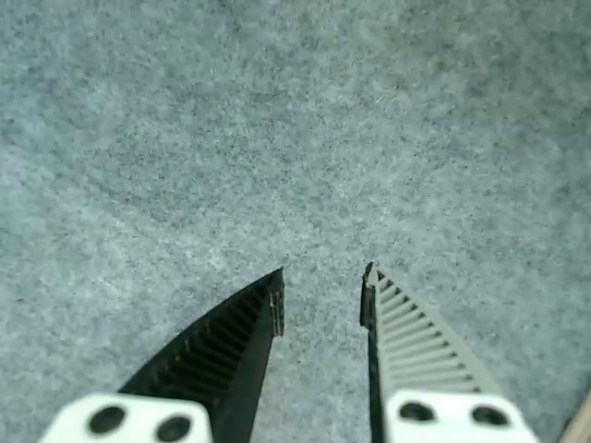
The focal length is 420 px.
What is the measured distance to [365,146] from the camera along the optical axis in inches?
5.85

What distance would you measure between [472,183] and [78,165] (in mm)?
139

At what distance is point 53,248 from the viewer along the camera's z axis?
143 millimetres

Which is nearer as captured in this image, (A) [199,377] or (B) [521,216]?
(A) [199,377]

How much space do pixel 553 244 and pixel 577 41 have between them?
0.075 meters

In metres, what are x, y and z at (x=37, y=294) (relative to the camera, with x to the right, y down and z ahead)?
(-0.088, 0.026, 0.144)

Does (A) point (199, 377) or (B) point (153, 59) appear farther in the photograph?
(B) point (153, 59)

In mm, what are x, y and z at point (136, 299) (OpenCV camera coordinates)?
(-55, 29, 148)

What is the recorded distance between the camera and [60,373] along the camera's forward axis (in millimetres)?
148

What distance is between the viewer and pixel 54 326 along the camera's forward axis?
14.6 centimetres

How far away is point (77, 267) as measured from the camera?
145 mm

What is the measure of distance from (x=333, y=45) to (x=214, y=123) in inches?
1.93

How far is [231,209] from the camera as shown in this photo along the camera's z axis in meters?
0.147

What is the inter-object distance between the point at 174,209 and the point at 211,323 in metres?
0.056

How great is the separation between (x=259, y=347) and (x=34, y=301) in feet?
0.288

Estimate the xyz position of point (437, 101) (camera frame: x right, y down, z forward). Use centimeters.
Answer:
(5.2, -4.2, 14.9)

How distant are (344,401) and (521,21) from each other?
0.153 metres

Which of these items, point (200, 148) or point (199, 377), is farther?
point (200, 148)

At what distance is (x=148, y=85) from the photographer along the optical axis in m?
0.141

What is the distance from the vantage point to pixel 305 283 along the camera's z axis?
0.152 meters

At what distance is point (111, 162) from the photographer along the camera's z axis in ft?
0.467
